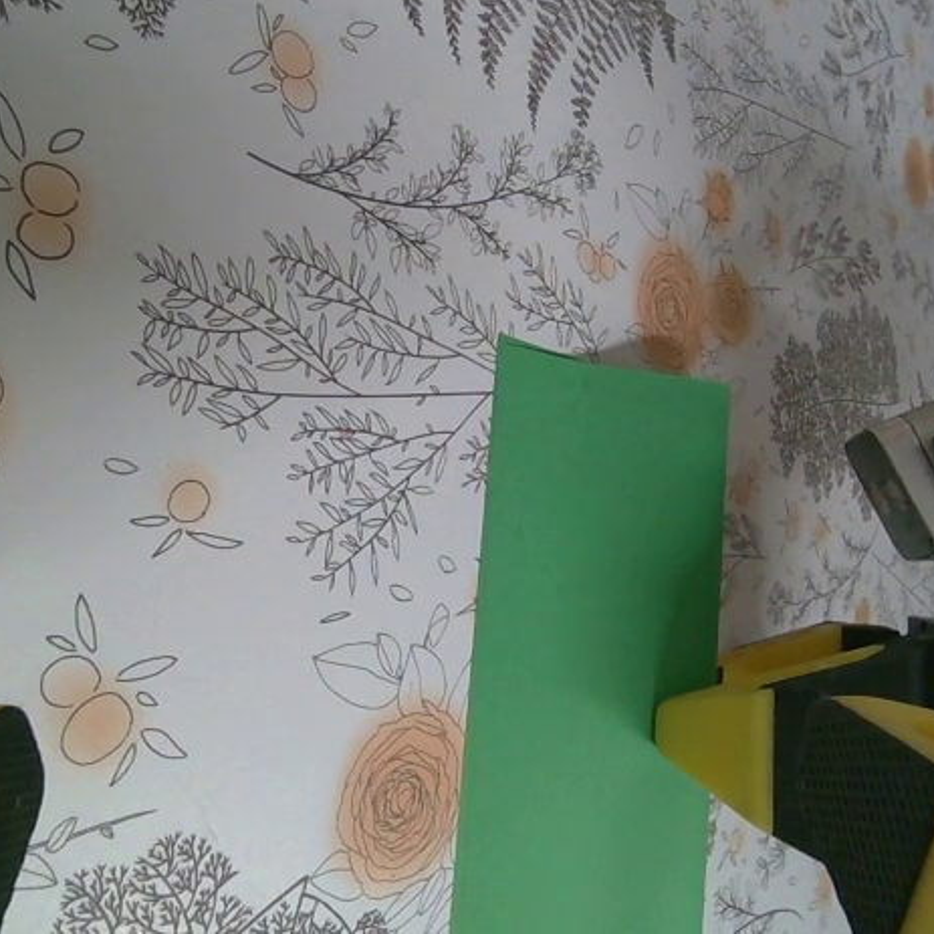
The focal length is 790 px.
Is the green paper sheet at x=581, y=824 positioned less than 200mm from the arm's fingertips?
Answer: yes
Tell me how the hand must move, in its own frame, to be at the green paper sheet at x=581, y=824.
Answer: 48mm to the right, 118mm down, 83mm forward
